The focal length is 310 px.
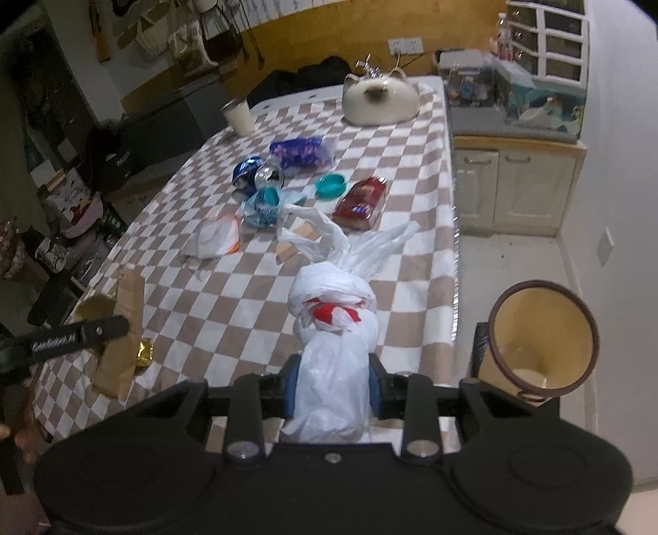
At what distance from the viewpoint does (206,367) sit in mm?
321

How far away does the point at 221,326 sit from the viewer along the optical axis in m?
0.354

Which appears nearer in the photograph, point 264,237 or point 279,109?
point 264,237

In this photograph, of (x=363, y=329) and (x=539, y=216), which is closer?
(x=363, y=329)

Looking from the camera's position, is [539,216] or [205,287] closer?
[205,287]

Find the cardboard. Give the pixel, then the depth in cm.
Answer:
[126, 355], 19.0 cm

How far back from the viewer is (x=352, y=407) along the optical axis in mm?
105

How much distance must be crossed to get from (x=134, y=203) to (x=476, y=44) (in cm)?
223.4

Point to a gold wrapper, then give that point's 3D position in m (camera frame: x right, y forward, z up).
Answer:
[146, 351], at (-0.254, 0.346, -0.088)

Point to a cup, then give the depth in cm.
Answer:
(238, 115), 71.3 cm

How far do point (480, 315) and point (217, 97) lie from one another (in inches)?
69.90

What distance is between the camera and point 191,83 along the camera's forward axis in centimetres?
124.2

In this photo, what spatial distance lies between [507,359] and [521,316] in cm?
13.1

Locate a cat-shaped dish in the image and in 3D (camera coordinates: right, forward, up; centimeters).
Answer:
[378, 101], at (8.9, 54.7, 38.2)

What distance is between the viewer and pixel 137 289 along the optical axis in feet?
0.709

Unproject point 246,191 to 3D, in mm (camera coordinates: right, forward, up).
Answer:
(-161, 516, 169)

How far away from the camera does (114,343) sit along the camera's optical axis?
18.4 centimetres

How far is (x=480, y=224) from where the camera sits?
1232 mm

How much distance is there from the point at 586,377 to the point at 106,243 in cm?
271.9

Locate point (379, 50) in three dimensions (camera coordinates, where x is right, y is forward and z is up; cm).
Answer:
(21.7, 117.9, 116.5)

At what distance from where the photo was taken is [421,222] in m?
0.375
